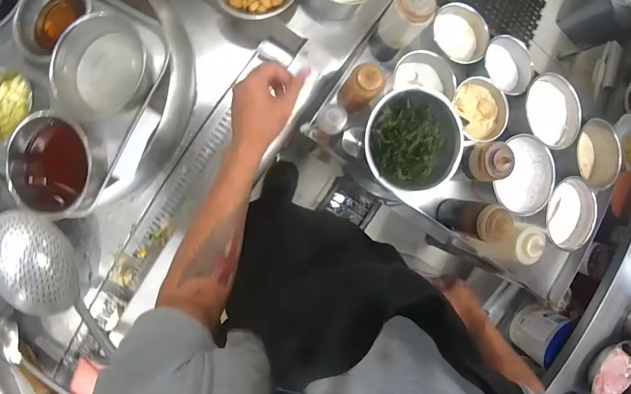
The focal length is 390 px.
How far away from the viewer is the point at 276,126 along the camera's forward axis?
1.580ft

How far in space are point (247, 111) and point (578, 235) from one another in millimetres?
744

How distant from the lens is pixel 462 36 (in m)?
0.69

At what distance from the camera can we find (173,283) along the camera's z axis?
1.466ft

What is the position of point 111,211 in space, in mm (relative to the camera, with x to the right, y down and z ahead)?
(-403, 37, 698)

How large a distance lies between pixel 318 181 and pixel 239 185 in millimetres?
980

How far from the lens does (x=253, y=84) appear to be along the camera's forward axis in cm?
46.7

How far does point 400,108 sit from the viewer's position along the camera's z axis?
2.007 ft

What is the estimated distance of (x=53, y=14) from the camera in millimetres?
507

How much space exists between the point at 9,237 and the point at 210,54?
0.57 metres

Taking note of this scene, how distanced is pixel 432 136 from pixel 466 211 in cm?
15.1

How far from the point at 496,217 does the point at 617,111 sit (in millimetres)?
957

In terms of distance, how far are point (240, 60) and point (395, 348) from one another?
0.61 m

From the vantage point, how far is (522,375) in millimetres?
465

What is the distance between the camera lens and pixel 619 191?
914 millimetres

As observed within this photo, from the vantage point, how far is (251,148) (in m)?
0.47

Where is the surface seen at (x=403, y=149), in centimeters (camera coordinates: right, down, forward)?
(14.5, -7.7, 62.6)

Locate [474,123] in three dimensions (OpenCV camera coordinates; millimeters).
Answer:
(319, -141, 720)
